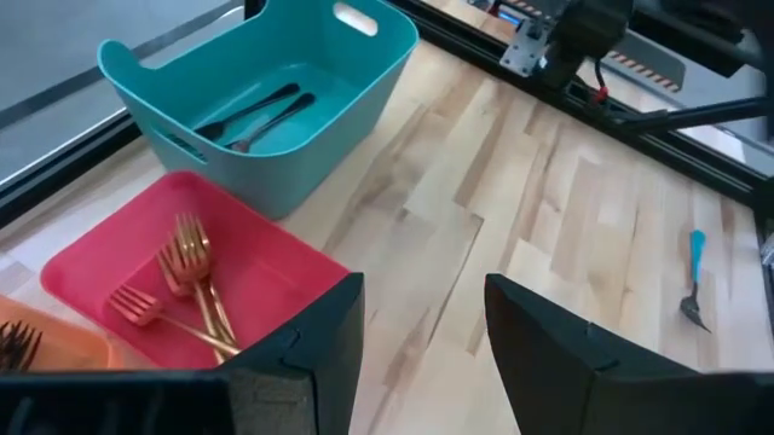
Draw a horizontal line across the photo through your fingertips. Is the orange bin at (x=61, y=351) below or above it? In the photo, the orange bin at (x=61, y=351) is below the fingertips.
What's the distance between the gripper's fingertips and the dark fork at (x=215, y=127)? 39.6 cm from the fingertips.
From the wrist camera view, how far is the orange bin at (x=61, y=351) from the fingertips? Roughly 31.7 cm.
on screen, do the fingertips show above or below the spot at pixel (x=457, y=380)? The fingertips appear above the spot at pixel (x=457, y=380) in the shot.
